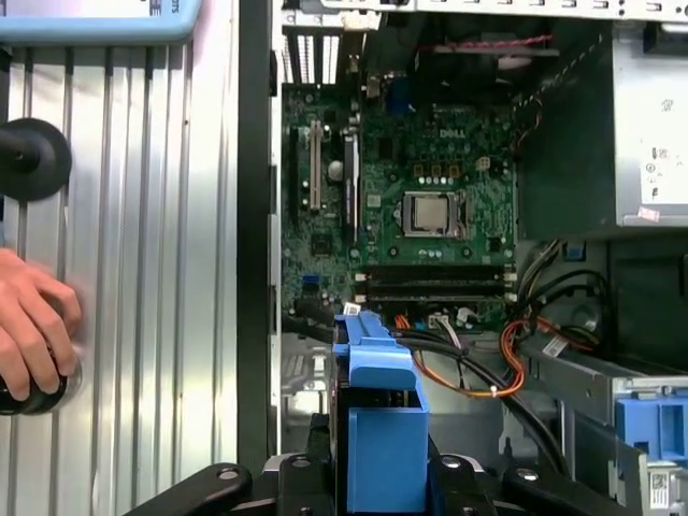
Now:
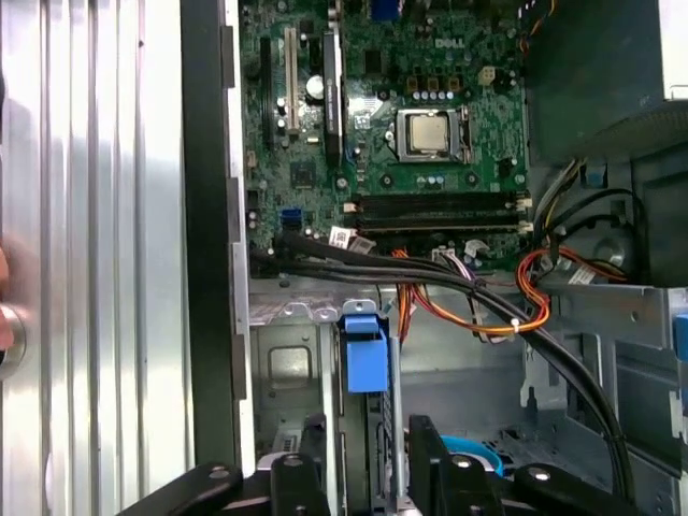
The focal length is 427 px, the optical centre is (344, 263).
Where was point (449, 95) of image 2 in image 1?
[450, 180]
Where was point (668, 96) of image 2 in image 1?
[619, 223]
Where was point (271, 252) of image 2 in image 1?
[292, 311]
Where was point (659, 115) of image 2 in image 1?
[616, 230]
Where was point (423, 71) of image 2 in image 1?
[428, 157]
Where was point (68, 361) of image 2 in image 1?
[116, 392]
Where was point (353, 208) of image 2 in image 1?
[363, 277]
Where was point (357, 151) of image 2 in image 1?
[369, 226]
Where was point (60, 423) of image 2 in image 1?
[107, 446]
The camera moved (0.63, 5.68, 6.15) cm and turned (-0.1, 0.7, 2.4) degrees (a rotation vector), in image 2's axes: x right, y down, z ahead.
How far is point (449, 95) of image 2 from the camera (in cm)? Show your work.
Match in image 1: (450, 180)
Lens distortion: small
Without the rotation = (450, 180) rotated by (0.1, -0.7, -2.4) degrees = (441, 175)
Parallax in y = 175 - 95 = 80 px
Pixels from centre = 175 - 263 = -88 px
Depth = (focal length * move down - pixels from centre * move ahead) / parallax = (427 * 5.68 - (-88) * 6.15) / 80 = (2425.36 - (-541.2)) / 80 = 2966.56 / 80 = 37.1 cm
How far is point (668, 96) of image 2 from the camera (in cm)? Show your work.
Match in image 1: (619, 223)
Lens distortion: small
Without the rotation = (619, 223) rotated by (0.1, -0.7, -2.4) degrees = (610, 211)
Parallax in y = 211 - 96 = 115 px
Pixels from centre = 211 - 263 = -52 px
Depth = (focal length * move down - pixels from centre * move ahead) / parallax = (427 * 5.68 - (-52) * 6.15) / 115 = (2425.36 - (-319.8)) / 115 = 2745.16 / 115 = 23.9 cm
